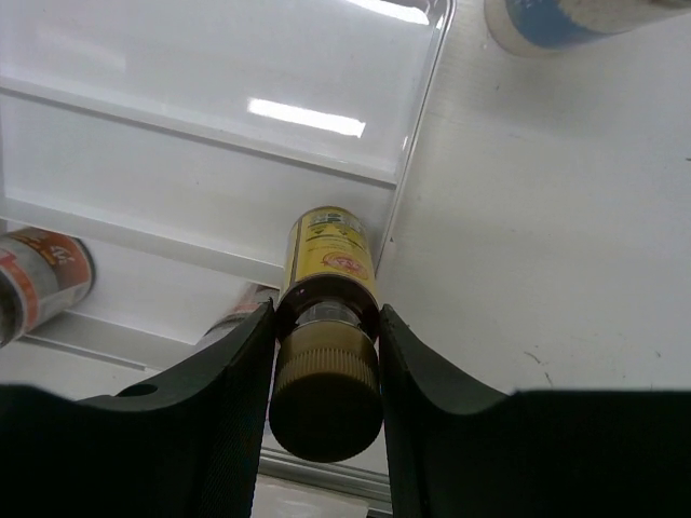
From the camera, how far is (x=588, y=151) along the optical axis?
0.846ft

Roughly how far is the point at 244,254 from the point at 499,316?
0.185 meters

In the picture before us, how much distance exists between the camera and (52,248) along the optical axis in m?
0.273

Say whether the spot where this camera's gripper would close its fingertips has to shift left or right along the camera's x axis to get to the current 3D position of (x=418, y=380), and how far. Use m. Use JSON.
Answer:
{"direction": "right", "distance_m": 0.020}

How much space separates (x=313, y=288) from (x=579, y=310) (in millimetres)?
237

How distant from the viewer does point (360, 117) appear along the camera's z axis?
25.6 cm

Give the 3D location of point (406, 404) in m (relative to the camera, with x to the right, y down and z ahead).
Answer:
(0.010, 0.024, 0.073)

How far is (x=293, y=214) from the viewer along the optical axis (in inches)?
11.02

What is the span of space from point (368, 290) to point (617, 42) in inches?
8.66

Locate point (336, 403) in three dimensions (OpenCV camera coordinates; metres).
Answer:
(-0.002, 0.033, 0.102)

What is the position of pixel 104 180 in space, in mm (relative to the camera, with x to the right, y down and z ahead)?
(-162, -57, 282)

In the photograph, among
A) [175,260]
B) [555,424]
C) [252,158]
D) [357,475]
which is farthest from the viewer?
[357,475]

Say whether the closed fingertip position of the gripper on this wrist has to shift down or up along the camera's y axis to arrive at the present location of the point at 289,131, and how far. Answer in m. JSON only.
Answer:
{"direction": "up", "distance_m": 0.100}

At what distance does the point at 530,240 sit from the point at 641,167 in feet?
0.254

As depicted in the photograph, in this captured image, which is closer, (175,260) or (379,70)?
(379,70)

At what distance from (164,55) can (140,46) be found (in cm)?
1.5

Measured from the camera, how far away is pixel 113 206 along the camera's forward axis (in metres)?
0.287

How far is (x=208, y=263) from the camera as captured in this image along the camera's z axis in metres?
0.294

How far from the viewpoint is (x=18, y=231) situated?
274 mm

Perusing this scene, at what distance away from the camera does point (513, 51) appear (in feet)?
0.773

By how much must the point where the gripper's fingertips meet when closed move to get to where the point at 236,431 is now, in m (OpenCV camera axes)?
(-0.016, 0.018, -0.063)

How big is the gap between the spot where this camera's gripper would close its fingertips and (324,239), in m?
0.037

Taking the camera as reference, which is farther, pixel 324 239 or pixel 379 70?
pixel 379 70

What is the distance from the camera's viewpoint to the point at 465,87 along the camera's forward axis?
250 mm

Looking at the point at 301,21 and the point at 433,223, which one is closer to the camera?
the point at 301,21

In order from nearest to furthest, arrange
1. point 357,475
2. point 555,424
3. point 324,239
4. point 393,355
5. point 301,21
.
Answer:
point 555,424 < point 393,355 < point 324,239 < point 301,21 < point 357,475

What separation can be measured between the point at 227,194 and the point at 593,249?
246 mm
